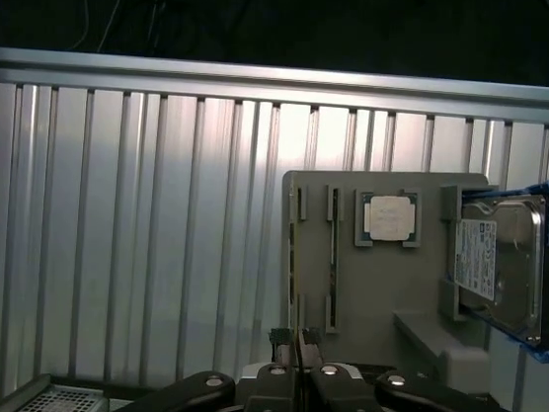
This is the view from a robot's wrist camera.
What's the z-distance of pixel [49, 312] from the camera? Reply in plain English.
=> It's roughly 0.42 m from the lens.
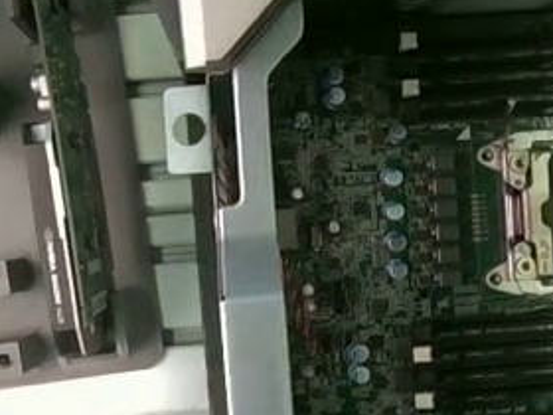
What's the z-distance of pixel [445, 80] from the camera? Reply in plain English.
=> It's roughly 0.35 m from the lens.
